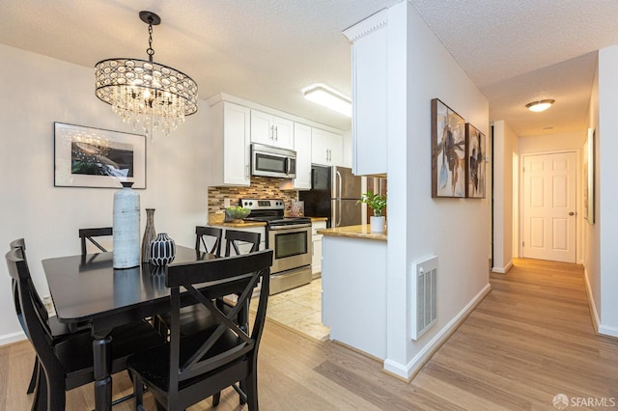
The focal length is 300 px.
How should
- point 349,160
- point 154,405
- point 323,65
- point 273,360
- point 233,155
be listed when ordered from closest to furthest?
point 154,405, point 273,360, point 323,65, point 233,155, point 349,160

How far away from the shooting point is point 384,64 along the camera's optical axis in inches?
79.8

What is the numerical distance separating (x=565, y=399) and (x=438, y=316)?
81 cm

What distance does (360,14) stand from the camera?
2014mm

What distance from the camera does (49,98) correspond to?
2611 millimetres

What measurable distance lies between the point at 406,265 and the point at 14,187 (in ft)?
10.3

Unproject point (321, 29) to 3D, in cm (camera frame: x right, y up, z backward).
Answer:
(9, 130, -218)

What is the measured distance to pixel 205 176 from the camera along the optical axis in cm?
372

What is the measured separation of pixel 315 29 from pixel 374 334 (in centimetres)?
228

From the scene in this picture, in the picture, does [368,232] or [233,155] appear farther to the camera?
[233,155]

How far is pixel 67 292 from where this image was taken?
131 cm

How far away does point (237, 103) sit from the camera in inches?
144

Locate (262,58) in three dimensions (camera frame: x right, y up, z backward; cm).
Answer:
(-42, 131, -263)

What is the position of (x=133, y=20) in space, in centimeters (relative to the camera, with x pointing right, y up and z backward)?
(-124, 131, -208)

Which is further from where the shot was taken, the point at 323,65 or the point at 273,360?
the point at 323,65

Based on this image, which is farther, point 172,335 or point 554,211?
point 554,211

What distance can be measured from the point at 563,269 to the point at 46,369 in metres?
6.38

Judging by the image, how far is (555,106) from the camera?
3881 mm

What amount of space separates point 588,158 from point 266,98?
367 centimetres

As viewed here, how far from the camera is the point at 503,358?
6.99ft

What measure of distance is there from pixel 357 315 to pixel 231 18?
2342 millimetres

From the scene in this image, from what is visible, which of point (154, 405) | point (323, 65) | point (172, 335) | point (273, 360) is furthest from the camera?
point (323, 65)

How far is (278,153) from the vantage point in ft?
13.5
